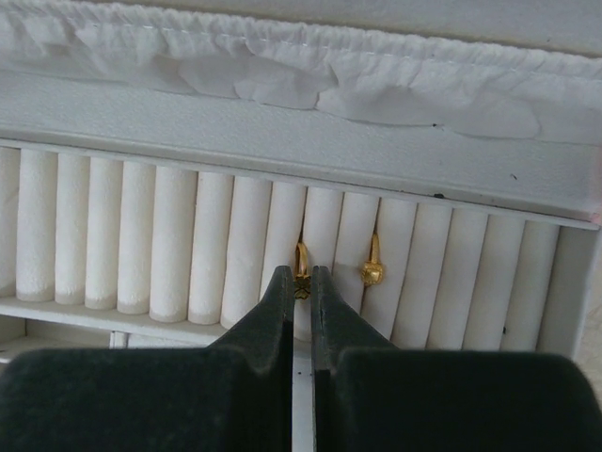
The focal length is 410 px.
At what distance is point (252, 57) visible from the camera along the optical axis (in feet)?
0.324

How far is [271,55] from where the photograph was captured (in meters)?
0.093

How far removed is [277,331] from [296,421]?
0.059ft

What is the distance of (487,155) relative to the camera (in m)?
0.130

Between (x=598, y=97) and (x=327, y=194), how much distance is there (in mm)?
83

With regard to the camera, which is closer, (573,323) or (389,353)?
(389,353)

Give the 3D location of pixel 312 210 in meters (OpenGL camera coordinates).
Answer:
(0.004, 0.006, -0.150)

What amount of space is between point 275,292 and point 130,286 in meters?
0.072

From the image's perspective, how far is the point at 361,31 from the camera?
3.30 inches

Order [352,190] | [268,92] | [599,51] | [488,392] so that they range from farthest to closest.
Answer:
1. [352,190]
2. [268,92]
3. [599,51]
4. [488,392]

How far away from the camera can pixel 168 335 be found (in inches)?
5.87

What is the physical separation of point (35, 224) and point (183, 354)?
0.153 metres

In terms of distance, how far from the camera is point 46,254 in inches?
6.21

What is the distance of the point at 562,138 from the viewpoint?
0.124 meters

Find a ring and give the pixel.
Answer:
(302, 262)

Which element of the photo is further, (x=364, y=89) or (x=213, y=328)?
(x=213, y=328)

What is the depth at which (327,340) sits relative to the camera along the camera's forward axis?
0.263ft

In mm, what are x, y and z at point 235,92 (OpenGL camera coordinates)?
(-20, 41, -128)
